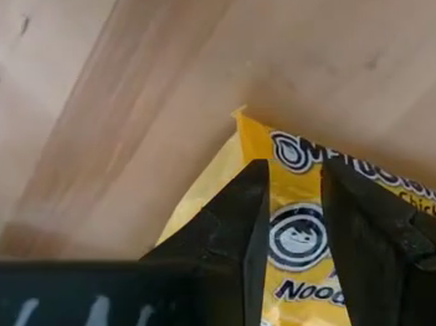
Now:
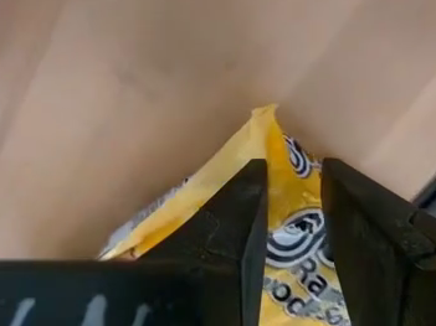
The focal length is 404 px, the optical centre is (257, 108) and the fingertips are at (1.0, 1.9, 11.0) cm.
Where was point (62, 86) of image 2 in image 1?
[216, 73]
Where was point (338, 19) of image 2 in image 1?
out of view
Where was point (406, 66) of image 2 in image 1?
out of view
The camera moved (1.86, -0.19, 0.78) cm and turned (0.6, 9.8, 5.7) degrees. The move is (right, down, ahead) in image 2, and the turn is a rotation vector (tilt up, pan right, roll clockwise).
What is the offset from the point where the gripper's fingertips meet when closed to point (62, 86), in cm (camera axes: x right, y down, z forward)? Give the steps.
In image 1: (216, 73)
Lens distortion: small
With the camera's turn undone = (216, 73) rotated by (-0.6, -9.8, -5.7) degrees = (141, 84)
Disparity in x = 141 - 62 = 79 px
Pixels from centre = 141 - 257 = -116 px
Depth = (focal length * move right - pixels from centre * move ahead) / disparity = (404 * 1.86 - (-116) * 0.78) / 79 = (751.44 - (-90.48)) / 79 = 841.92 / 79 = 10.7 cm
Right of the camera = (x - centre x) * depth / focal length = (62 - 257) * 10.7 / 404 = -5.2 cm
Down from the camera = (y - centre y) * depth / focal length = (86 - 108) * 10.7 / 404 = -0.6 cm
Offset = (right, down, depth) - fingertips = (-5.2, -0.6, 10.7) - (1.0, 1.9, 11.0) = (-6.2, -2.5, -0.3) cm
Between the fingers? no
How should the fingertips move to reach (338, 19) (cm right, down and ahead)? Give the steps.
In image 1: out of view, so can't triangulate
Depth by eye: about 11.6 cm
Right of the camera = (x - centre x) * depth / focal length = (338 - 257) * 11.6 / 404 = 2.3 cm
Down from the camera = (y - centre y) * depth / focal length = (19 - 108) * 11.6 / 404 = -2.6 cm
Offset = (right, down, depth) - fingertips = (2.3, -2.6, 11.6) - (1.0, 1.9, 11.0) = (1.3, -4.5, 0.6) cm
Between the fingers? no
